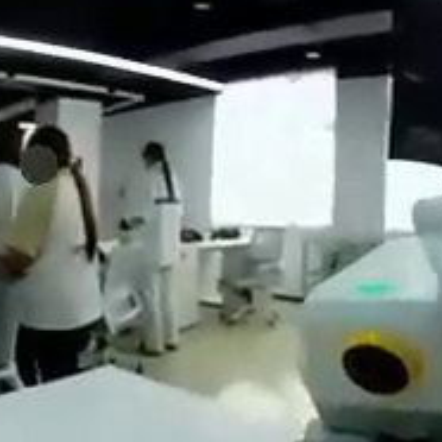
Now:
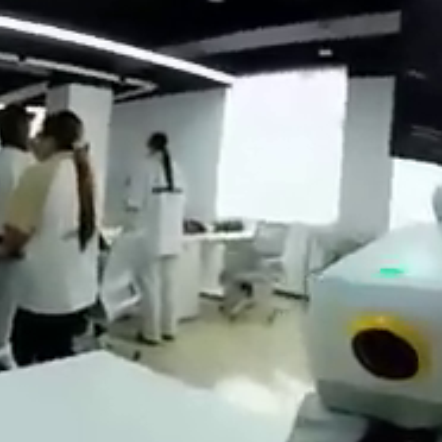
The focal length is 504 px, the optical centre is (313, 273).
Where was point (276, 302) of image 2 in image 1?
[276, 306]
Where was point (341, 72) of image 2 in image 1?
[329, 74]
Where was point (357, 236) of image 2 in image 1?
[354, 237]
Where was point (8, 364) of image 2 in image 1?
[14, 384]
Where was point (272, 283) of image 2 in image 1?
[270, 288]
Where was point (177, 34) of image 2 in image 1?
[164, 44]
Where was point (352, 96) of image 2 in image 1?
[342, 97]
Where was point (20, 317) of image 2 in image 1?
[22, 335]
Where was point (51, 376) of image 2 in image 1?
[58, 395]
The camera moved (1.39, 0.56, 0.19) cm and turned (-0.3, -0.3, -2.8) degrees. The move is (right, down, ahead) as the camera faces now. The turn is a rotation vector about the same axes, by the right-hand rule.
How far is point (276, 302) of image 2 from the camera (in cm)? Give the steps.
Same point in image 1: (276, 306)
Lens distortion: small
With the camera's turn undone = (276, 306) rotated by (0.3, 0.3, 2.8) degrees = (277, 302)
Disparity in x = 277 - 276 = 1 px, too small to triangulate
Depth ≈ 553.9 cm
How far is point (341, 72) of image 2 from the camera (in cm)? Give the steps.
Same point in image 1: (329, 74)
Lens distortion: too large to triangulate
Depth ≈ 541.5 cm
